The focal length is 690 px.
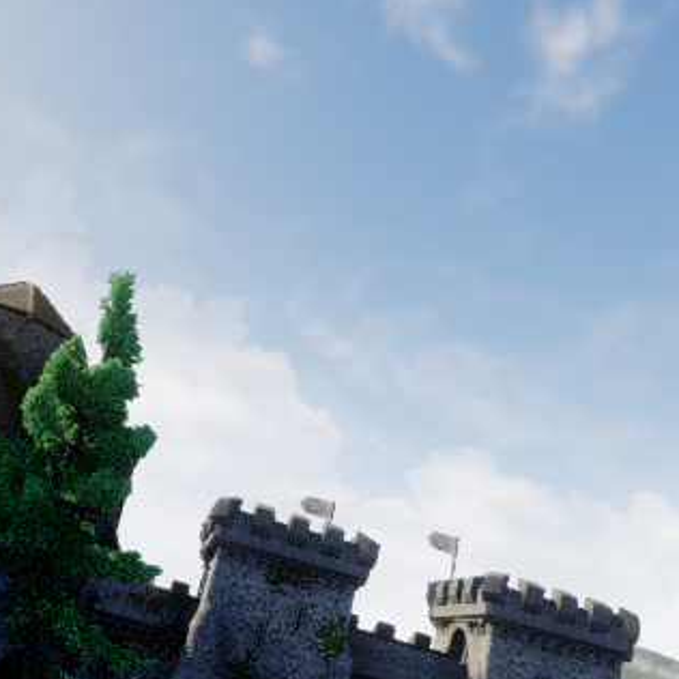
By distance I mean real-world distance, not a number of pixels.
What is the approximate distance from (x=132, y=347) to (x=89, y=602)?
11921 millimetres

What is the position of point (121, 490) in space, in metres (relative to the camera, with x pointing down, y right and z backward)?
(2.81, -4.04, -12.07)

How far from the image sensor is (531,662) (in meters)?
48.9

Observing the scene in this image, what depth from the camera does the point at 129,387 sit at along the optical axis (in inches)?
528

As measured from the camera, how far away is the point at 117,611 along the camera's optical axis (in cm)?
4473

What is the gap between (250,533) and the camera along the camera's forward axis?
46353 mm

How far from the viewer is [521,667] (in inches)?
1912

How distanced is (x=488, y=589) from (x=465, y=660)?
6001 mm

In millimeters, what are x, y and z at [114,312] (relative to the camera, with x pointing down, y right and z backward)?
(-543, -4963, -14523)

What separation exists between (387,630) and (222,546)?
16.7 m

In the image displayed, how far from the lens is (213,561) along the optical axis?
4634cm

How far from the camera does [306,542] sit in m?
46.8

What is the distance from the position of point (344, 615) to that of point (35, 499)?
129ft

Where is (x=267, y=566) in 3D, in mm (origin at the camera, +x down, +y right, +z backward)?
(15740, -5172, -46318)

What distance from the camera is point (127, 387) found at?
13.4 meters

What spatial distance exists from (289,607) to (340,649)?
4407mm

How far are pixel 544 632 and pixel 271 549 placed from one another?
20095 millimetres

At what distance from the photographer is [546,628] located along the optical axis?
4967cm
